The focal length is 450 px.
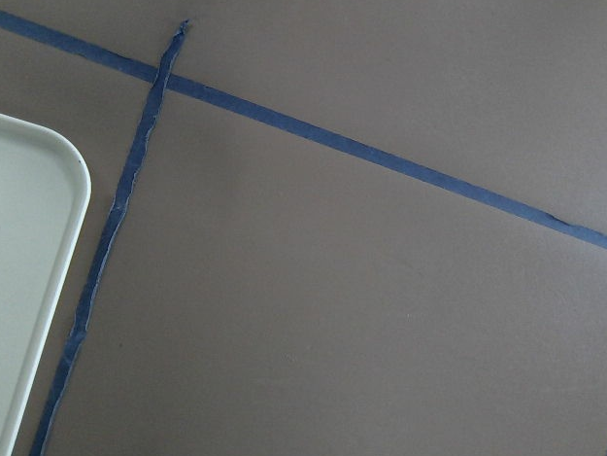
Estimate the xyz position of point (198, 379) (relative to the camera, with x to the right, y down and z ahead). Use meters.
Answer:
(-0.067, 0.096, 0.287)

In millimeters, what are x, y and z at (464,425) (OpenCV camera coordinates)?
(116, 142, 324)

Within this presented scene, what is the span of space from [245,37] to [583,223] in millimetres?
282

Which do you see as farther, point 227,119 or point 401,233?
point 401,233

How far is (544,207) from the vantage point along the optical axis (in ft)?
1.102

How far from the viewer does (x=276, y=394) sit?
0.974 feet

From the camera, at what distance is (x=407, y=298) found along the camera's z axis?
31.5cm

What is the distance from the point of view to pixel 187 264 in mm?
285

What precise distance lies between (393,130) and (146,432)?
25.4cm

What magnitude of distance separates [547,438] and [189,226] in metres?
0.307

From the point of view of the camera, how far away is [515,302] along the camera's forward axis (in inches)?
13.06

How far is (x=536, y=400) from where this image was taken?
0.336m

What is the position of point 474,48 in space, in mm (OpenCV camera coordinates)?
(122, -128, 323)

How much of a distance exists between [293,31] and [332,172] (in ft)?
0.312

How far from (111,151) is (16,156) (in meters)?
0.051

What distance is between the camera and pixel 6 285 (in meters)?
0.261

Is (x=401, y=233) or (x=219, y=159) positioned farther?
(x=401, y=233)

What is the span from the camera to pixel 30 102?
26.6 cm

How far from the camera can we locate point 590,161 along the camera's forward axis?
0.344 metres

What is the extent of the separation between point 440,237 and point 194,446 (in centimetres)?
21.5

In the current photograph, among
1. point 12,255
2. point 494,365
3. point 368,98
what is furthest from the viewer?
point 494,365

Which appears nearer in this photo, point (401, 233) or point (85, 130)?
point (85, 130)

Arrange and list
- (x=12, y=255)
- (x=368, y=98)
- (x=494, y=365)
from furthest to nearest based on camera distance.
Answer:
(x=494, y=365), (x=368, y=98), (x=12, y=255)
